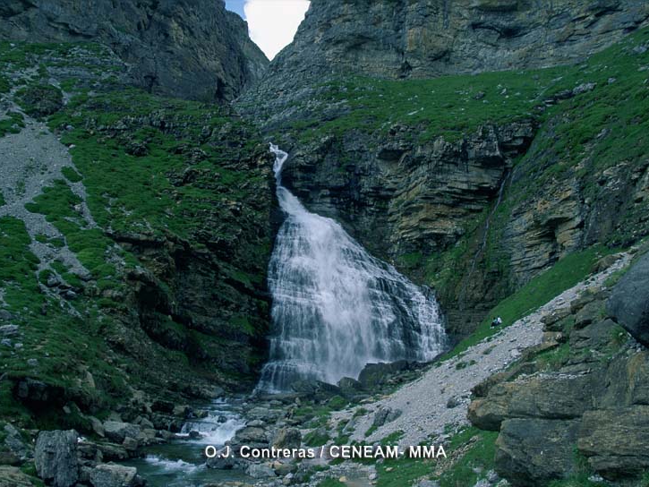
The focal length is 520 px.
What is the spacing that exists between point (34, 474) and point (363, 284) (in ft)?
111

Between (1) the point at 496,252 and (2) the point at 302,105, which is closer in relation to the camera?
(1) the point at 496,252

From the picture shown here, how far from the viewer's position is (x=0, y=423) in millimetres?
18029

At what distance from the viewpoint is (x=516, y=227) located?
144 ft

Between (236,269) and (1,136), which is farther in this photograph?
(1,136)

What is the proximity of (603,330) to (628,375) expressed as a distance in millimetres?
3314

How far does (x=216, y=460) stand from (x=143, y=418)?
21.7 feet

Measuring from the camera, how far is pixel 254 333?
3995cm

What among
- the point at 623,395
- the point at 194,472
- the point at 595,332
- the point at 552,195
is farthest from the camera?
the point at 552,195

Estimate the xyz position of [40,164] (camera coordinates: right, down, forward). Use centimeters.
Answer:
(-2660, -742, 4885)

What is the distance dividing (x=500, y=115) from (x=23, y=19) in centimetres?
6890

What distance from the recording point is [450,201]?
51.7 meters

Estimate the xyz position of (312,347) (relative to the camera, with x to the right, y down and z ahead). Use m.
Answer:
(-0.90, 8.08, 40.35)

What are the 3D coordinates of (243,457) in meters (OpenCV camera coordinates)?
(-3.28, 8.71, 21.16)

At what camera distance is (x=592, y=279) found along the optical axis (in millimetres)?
25748

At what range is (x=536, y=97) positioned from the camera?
203ft

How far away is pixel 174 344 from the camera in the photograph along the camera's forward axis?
34.4 metres

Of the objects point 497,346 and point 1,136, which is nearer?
point 497,346

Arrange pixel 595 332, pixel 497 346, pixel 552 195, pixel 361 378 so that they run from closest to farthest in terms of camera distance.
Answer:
pixel 595 332, pixel 497 346, pixel 361 378, pixel 552 195

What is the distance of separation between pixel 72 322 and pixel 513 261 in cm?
3276

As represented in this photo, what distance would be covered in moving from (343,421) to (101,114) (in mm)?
54690

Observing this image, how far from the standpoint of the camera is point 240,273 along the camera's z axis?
43612 millimetres

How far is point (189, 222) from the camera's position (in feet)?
144
